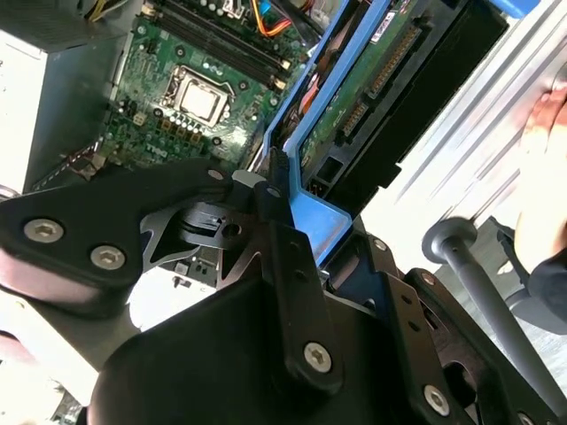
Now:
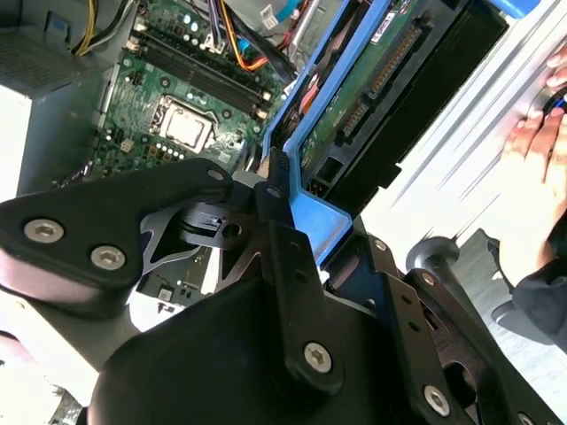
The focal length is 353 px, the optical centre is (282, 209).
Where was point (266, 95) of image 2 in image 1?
[285, 63]
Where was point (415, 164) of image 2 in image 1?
[435, 140]
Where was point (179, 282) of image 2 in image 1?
[194, 259]
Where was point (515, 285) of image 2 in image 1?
[530, 271]
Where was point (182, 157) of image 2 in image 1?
[196, 131]
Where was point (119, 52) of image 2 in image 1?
[132, 20]
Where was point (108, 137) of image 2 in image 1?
[120, 110]
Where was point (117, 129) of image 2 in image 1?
[130, 102]
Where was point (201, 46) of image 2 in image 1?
[219, 11]
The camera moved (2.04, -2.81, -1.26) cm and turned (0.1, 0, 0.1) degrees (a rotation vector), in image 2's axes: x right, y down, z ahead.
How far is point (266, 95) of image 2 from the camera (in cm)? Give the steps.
In image 1: (285, 63)
Lens distortion: small
Without the rotation = (285, 63) rotated by (-0.1, 0, -0.1) degrees = (285, 64)
Parallax in y = 64 - 95 = -31 px
Pixels from centre = 64 - 209 = -145 px
Depth = (focal length * move down - pixels from centre * move ahead) / parallax = (353 * (-2.81) - (-145) * (-1.26)) / (-31) = (-991.93 - 182.7) / (-31) = -1174.63 / (-31) = 37.9 cm
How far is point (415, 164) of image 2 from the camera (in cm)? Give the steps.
In image 1: (435, 140)
Lens distortion: small
Without the rotation = (435, 140) rotated by (-0.1, 0, -0.1) degrees = (435, 140)
Parallax in y = 140 - 164 = -24 px
Pixels from centre = 140 - 209 = -69 px
Depth = (focal length * move down - pixels from centre * move ahead) / parallax = (353 * (-2.81) - (-69) * (-1.26)) / (-24) = (-991.93 - 86.94) / (-24) = -1078.87 / (-24) = 45.0 cm
